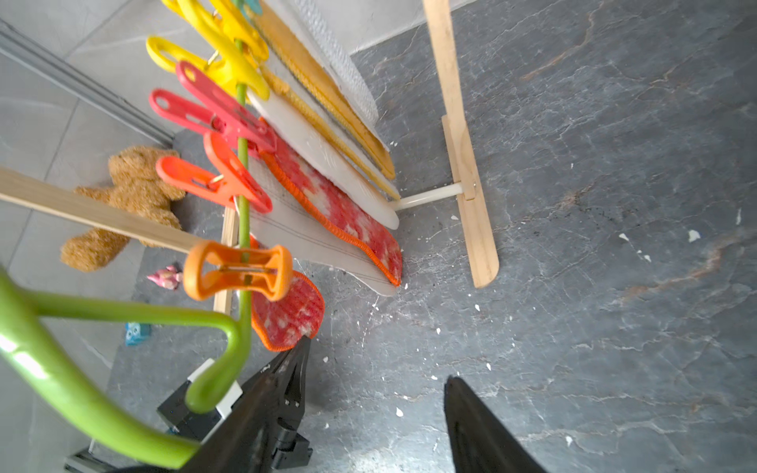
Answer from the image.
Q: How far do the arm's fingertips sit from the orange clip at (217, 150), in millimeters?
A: 114 millimeters
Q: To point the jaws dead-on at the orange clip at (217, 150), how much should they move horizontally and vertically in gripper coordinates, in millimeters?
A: 69 millimeters to the left / 67 millimeters up
